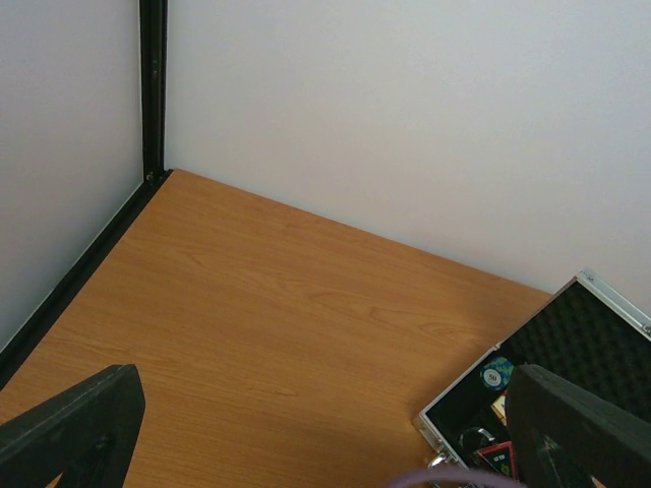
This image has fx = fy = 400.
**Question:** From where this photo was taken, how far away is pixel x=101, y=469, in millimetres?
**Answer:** 80

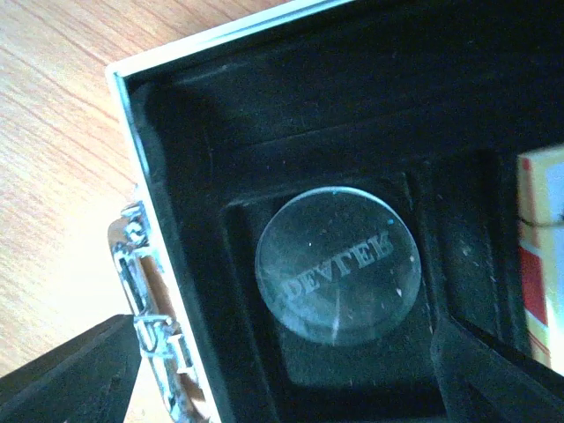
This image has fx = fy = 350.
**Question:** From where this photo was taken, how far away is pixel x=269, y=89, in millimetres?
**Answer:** 112

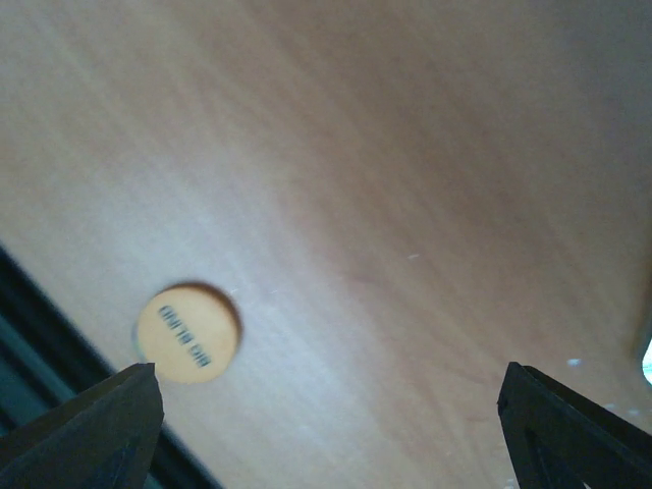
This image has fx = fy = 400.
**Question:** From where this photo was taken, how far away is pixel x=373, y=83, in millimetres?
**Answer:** 168

